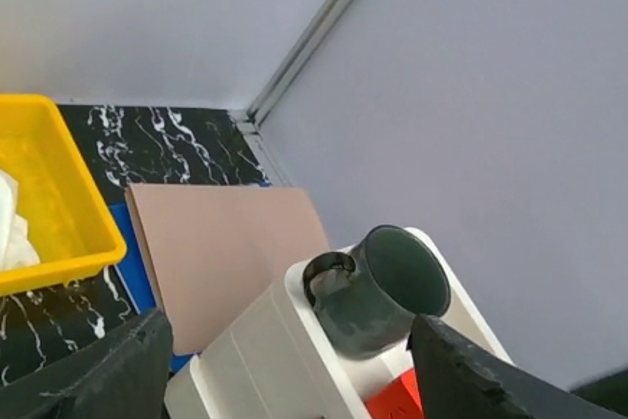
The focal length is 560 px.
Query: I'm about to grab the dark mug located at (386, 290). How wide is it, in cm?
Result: 8.3
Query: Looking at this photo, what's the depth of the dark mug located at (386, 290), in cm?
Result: 45.6
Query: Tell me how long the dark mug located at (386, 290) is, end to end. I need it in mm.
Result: 117
